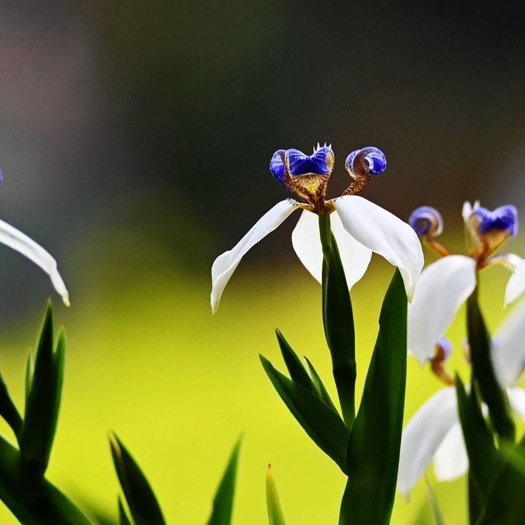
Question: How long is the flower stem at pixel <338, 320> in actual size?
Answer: Around 7.3 centimeters.

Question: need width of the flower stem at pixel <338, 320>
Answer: Around 1.0 centimeters.

